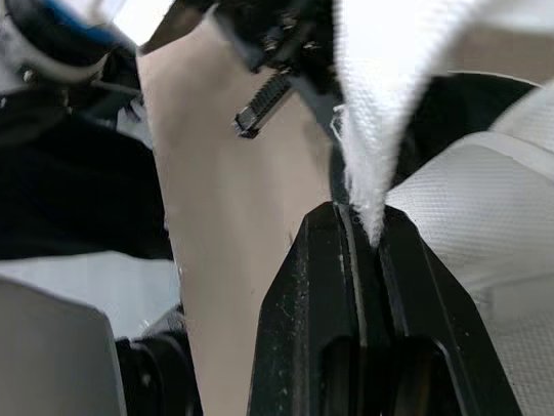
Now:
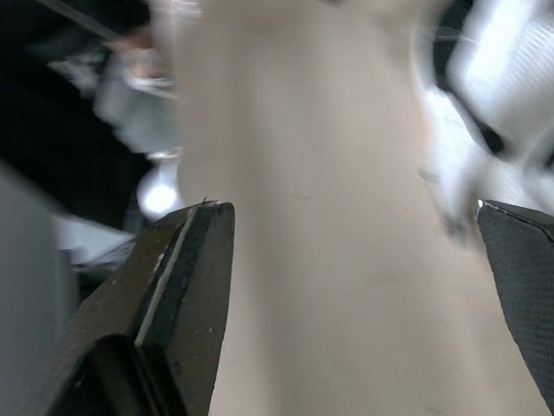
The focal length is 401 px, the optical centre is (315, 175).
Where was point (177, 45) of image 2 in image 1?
[160, 160]
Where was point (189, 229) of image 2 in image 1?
on the gripper
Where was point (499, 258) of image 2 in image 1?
on the gripper
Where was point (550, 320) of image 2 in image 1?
on the gripper
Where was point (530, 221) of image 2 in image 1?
on the gripper
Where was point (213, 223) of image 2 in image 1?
on the gripper
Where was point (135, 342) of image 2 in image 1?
on the gripper
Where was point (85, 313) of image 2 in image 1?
on the gripper
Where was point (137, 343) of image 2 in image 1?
on the gripper
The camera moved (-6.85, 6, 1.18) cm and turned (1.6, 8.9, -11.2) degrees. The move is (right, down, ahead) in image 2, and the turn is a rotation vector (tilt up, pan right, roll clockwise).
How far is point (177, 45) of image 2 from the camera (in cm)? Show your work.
Same point in image 1: (160, 160)
Lens distortion: small
Corrected for the turn = (160, 160) rotated by (-1.6, -8.9, 11.2) degrees = (89, 132)
Disparity in x = 89 − 177 = -88 px
Pixels from centre = 89 − 315 = -226 px
Depth = (focal length × move right − pixels from centre × move ahead) / disparity = (401 × (-6.85) − (-226) × 1.18) / (-88) = (-2746.85 − (-266.68)) / (-88) = -2480.17 / (-88) = 28.2 cm
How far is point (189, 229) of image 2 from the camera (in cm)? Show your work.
Same point in image 1: it moves with the camera, so can't triangulate
Depth ≈ 7.5 cm
